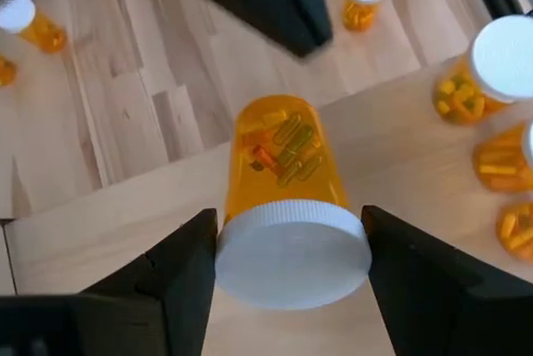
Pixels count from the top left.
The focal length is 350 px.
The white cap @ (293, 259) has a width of 0.041 m.
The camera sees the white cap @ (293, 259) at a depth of 0.095 m.
